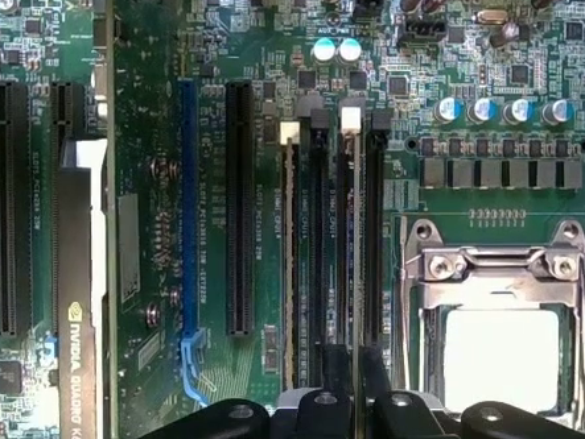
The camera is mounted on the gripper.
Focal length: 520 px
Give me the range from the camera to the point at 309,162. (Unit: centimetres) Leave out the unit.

18.5

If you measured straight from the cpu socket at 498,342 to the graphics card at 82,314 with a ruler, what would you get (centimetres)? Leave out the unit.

14.2

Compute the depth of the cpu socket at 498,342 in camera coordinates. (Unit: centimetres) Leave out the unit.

18.8

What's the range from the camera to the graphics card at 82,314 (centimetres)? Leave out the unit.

12.4

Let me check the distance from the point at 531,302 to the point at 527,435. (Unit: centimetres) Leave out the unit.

10.6

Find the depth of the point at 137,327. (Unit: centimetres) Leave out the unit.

13.8

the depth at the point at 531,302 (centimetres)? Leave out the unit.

18.8

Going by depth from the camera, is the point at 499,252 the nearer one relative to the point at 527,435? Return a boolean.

false

